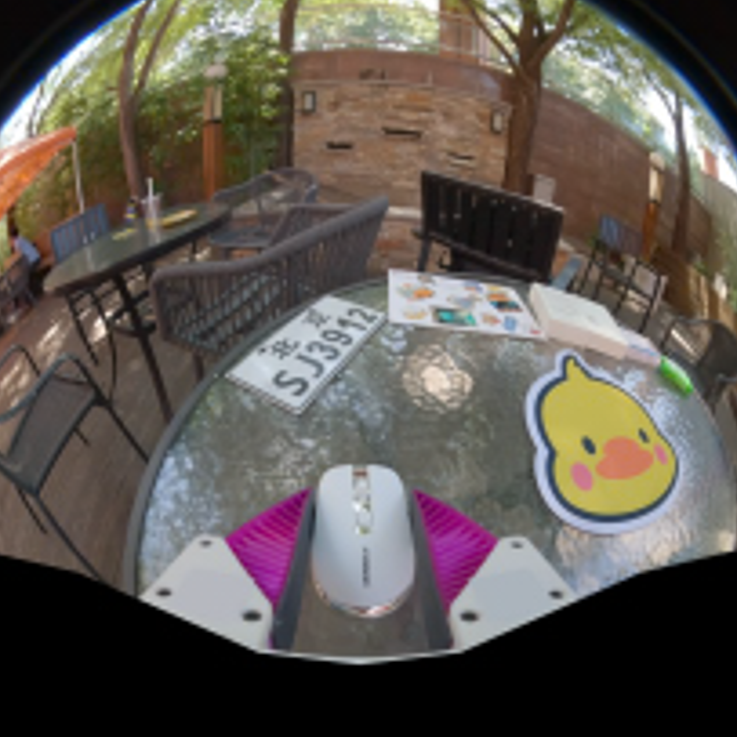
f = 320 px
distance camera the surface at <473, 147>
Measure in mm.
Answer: Roughly 2983 mm.
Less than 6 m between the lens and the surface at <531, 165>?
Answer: Yes.
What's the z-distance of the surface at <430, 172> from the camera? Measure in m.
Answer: Roughly 0.857 m.
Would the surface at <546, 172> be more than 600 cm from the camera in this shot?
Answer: No.
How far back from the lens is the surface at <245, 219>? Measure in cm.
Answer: Roughly 186.9 cm.
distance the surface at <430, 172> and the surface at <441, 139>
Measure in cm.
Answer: Roughly 306.0 cm.
